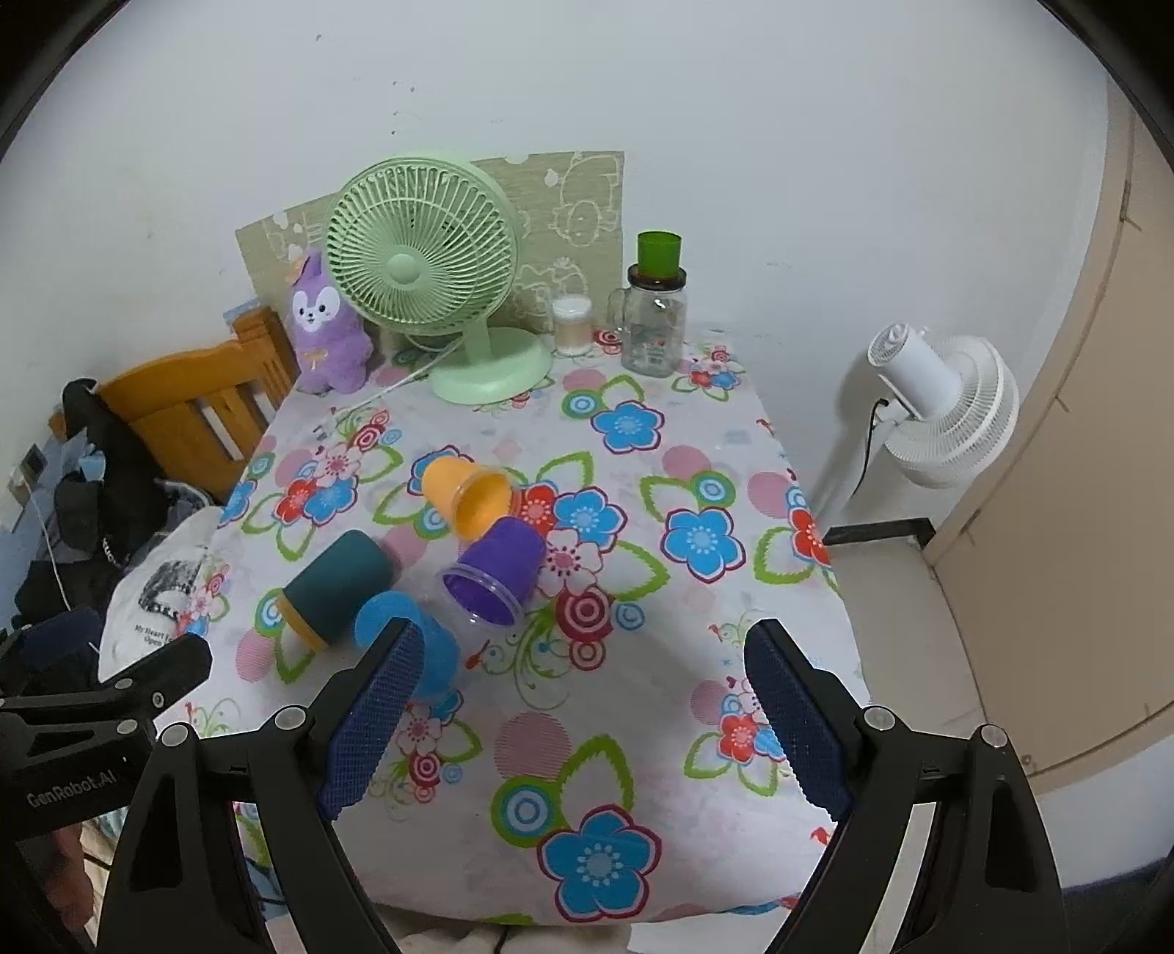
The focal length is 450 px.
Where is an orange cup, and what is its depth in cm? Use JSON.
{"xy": [470, 494], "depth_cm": 40.7}
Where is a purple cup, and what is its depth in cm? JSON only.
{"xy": [491, 581], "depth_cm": 32.0}
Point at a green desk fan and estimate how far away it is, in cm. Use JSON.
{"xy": [422, 236], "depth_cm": 35.0}
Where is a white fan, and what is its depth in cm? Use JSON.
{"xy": [952, 419], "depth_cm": 52.7}
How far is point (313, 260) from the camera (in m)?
0.505
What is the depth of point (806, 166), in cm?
46.0
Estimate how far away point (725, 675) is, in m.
0.333
